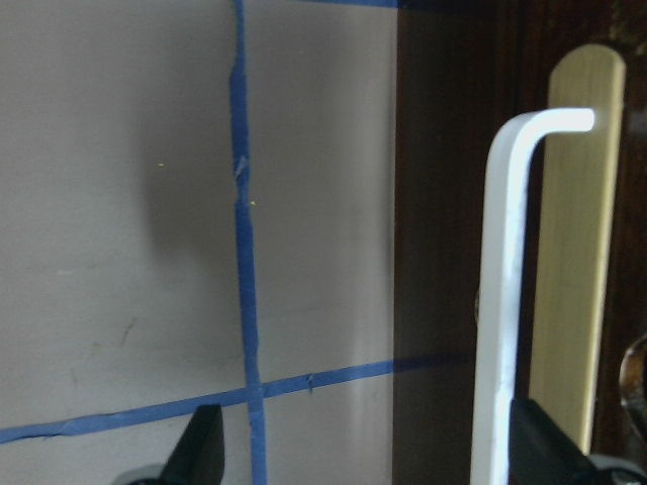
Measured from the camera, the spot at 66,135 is 24.7 cm away.
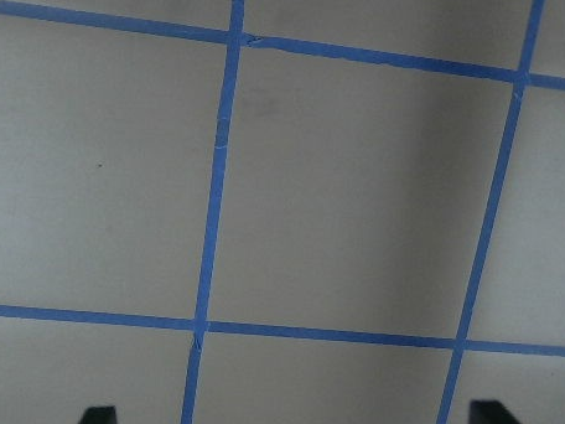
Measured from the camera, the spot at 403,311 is 52.3 cm away.
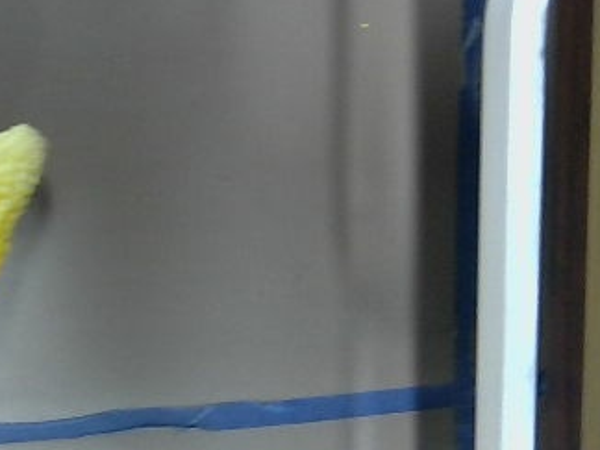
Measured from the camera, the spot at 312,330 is 33.3 cm away.
